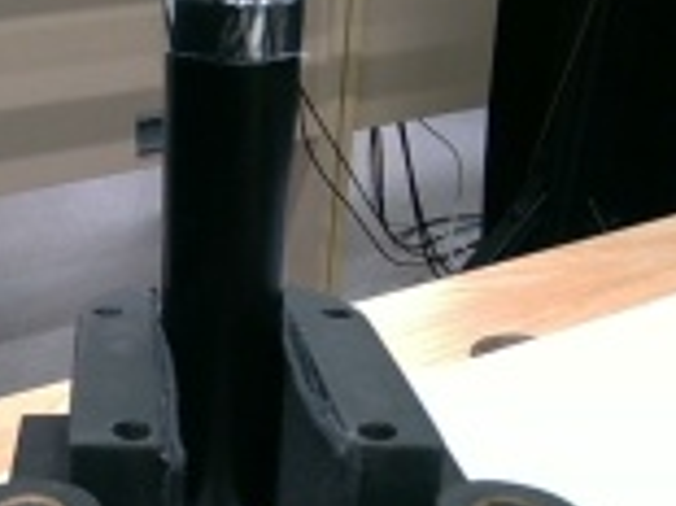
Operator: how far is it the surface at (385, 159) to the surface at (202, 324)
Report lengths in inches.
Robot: 73
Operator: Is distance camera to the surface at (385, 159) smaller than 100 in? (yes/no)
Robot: yes
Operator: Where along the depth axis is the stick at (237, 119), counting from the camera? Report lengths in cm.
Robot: 8
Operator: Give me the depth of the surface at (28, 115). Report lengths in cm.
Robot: 134
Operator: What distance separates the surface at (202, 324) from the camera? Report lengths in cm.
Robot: 9
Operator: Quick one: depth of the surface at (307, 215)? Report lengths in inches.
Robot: 70
